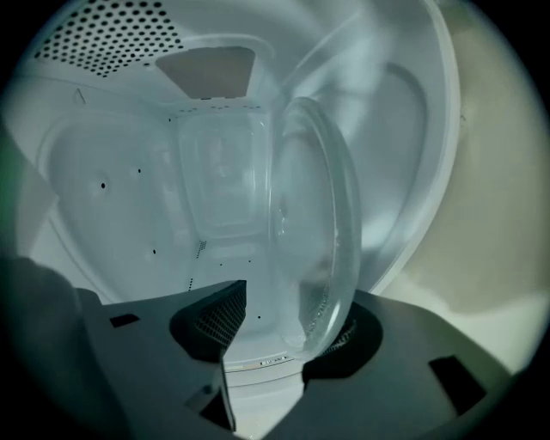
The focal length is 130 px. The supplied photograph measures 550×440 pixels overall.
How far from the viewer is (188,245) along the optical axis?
10.45 inches

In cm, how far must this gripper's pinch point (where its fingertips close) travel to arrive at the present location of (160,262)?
20.1

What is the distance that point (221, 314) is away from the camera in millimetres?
62

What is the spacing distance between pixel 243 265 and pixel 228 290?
0.209 metres

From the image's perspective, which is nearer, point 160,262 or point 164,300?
point 164,300

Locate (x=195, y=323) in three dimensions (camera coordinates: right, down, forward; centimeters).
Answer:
(-3.5, 4.5, 4.2)

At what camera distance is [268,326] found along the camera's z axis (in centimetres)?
15.8

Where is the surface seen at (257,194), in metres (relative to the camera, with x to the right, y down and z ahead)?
(-0.040, -0.054, 0.275)

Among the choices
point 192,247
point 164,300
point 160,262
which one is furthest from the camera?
point 192,247

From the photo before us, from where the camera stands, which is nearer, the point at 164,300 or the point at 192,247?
the point at 164,300

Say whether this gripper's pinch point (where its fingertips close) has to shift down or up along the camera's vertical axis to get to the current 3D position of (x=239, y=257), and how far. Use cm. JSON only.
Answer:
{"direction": "down", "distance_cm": 3.3}

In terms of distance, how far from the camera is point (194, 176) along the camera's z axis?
0.226 metres

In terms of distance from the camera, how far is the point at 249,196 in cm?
27.6

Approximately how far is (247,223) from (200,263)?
5.60 inches

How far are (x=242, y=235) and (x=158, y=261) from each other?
0.189 meters

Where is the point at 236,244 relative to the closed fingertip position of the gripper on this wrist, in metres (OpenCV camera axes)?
(-0.089, 0.008, 0.205)

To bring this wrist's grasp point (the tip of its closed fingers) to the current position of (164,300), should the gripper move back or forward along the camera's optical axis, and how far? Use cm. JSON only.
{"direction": "back", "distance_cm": 5.9}

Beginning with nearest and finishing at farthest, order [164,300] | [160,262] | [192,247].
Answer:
[164,300] < [160,262] < [192,247]

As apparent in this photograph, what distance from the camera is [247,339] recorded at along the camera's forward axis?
0.138m

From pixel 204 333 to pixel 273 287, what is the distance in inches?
7.34

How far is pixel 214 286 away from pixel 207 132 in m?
0.236

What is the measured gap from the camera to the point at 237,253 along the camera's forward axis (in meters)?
0.296

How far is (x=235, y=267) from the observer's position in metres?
0.265

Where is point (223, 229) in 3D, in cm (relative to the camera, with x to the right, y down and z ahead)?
(-12.9, 2.2, 30.5)

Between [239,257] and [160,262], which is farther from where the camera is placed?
[239,257]

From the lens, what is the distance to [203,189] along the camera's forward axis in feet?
0.803

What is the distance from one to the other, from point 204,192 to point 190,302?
9.63 inches
